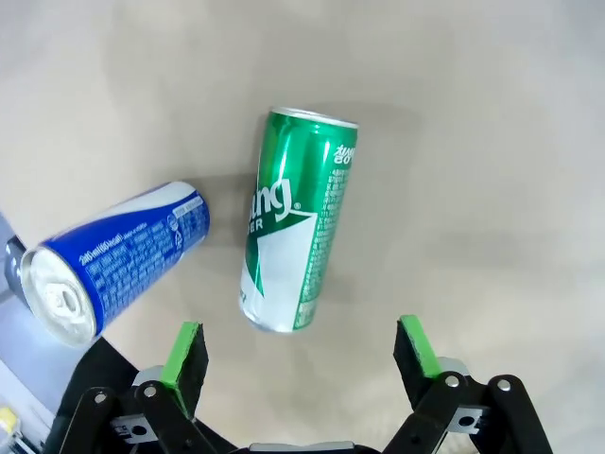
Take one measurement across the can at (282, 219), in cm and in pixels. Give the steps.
Physical size ≈ 4.9 cm
Edge pixels: (250, 213), (335, 229)
Size in pixels = √((335 - 250)² + (229 - 213)²) = 86 px
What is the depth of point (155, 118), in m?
0.23
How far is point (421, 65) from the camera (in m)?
0.19
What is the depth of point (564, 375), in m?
0.24
